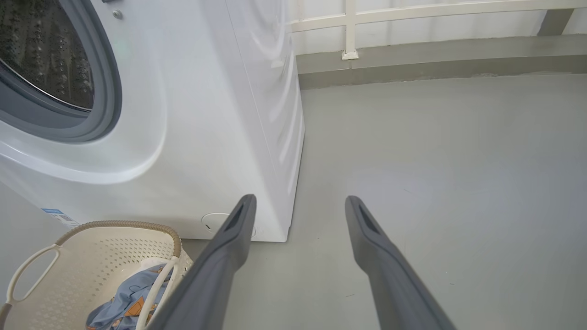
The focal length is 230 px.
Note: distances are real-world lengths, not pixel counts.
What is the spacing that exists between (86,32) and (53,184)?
344 millimetres

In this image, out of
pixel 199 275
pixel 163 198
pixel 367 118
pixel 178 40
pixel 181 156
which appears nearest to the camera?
pixel 199 275

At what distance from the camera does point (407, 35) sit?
97.2 centimetres

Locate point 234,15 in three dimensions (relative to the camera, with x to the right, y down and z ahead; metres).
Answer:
(-0.059, -0.152, 0.228)

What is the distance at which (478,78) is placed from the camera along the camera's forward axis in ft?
2.756

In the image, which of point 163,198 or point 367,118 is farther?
point 367,118

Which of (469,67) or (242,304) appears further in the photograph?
(469,67)

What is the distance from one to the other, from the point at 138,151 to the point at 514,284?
24.86 inches

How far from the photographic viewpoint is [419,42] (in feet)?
3.225

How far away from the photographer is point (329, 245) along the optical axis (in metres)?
0.455

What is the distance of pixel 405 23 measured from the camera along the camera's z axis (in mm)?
942

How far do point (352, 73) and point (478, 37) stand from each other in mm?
589

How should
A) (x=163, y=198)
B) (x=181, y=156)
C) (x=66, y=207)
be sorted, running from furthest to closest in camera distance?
(x=66, y=207) → (x=163, y=198) → (x=181, y=156)

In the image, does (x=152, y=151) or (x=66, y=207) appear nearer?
(x=152, y=151)

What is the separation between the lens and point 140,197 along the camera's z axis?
0.396 meters

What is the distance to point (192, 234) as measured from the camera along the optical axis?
479 mm

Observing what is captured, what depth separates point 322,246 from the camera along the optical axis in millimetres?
455

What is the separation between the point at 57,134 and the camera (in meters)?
0.333

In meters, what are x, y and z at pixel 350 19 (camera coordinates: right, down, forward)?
(0.225, -0.553, 0.853)

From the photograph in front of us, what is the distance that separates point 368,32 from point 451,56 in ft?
1.135

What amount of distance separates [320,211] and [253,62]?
13.83 inches

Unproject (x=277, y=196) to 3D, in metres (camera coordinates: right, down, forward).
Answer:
(-0.025, 0.054, 0.381)

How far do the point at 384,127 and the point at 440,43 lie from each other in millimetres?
582
